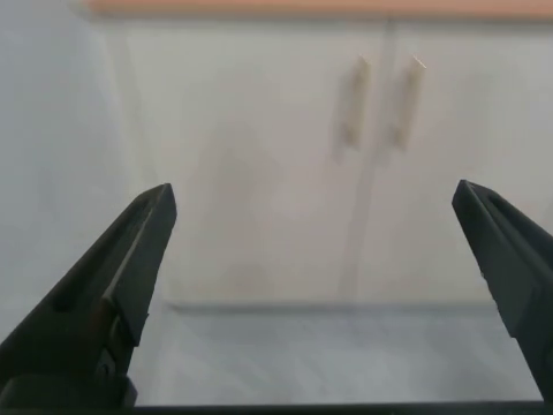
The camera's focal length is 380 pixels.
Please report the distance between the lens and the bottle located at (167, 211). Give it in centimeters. No bottle in view, so I can't say.
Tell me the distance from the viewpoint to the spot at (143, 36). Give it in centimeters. 56 cm
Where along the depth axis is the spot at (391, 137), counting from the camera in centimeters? 67 cm
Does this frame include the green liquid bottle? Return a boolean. false
